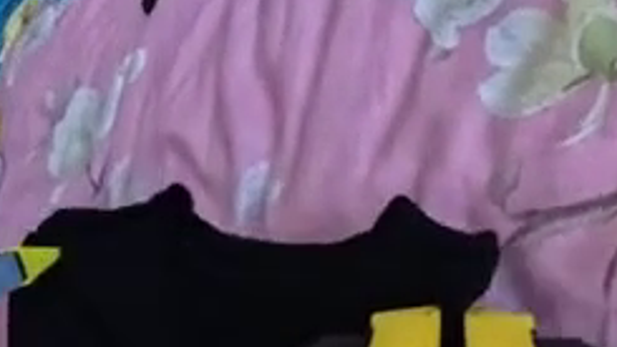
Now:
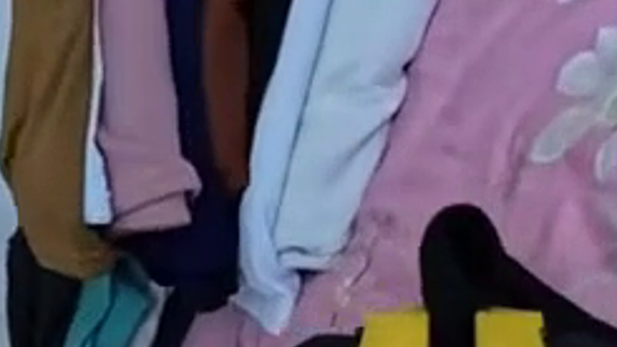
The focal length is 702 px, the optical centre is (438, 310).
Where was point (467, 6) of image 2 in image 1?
[13, 189]
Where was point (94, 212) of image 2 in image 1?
out of view
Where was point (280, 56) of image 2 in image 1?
out of view
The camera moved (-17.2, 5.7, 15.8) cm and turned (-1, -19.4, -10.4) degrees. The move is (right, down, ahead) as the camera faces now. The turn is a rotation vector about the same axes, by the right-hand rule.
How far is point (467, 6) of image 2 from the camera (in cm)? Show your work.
Same point in image 1: (13, 189)
Lens distortion: too large to triangulate
Depth by eye ≈ 48.9 cm
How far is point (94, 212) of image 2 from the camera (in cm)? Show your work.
Same point in image 1: out of view, so can't triangulate
Depth by eye ≈ 41.7 cm
